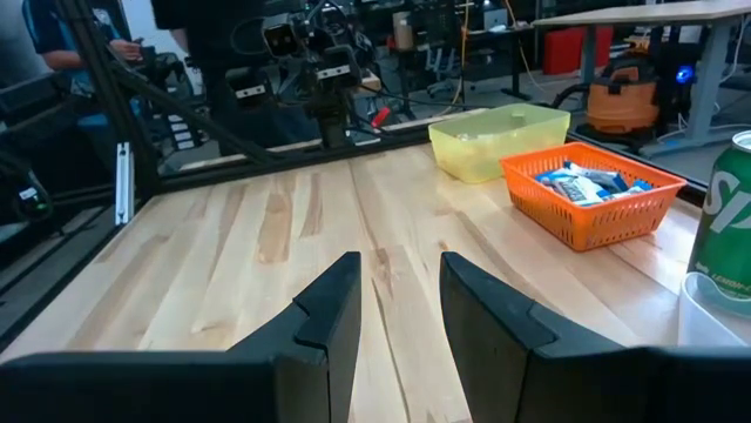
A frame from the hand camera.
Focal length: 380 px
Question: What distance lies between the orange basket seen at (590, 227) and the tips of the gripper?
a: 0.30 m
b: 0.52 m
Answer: a

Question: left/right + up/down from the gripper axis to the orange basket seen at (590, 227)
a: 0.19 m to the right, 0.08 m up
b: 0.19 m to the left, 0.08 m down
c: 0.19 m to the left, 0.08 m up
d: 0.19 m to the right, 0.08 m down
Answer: d

